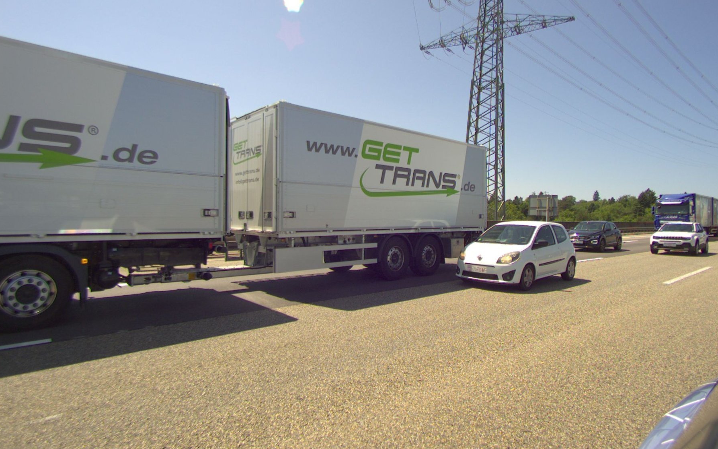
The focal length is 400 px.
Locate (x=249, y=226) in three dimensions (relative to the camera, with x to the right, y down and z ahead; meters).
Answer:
(-2.32, 0.03, 8.45)

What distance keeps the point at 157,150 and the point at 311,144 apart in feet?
9.38

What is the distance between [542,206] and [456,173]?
2758 centimetres

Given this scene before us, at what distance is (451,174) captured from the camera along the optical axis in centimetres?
1118

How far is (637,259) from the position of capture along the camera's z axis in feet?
51.5

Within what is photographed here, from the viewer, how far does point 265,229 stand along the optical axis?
26.0ft

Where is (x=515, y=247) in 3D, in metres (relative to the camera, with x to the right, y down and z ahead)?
(3.39, 0.48, 8.68)

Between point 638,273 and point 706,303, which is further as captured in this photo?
point 638,273

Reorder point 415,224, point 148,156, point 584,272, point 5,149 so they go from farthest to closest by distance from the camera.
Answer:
point 584,272 > point 415,224 > point 148,156 > point 5,149

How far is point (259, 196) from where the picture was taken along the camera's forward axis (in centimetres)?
812

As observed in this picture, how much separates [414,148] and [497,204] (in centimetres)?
6205

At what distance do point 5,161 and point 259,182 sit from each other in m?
3.96

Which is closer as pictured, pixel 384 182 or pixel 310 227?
pixel 310 227

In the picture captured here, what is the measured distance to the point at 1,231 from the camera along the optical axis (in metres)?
4.93

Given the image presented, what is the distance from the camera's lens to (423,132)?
1022cm

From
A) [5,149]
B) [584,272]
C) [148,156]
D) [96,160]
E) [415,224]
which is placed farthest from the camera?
[584,272]

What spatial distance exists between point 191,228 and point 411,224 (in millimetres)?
5393

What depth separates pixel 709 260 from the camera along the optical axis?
15.7 metres

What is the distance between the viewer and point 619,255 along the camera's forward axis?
1768cm

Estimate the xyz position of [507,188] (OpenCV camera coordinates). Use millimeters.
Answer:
(27305, -6426, 73199)

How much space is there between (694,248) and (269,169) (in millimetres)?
20038

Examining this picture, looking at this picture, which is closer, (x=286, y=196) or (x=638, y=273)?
(x=286, y=196)

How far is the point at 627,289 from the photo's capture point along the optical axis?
8754 millimetres
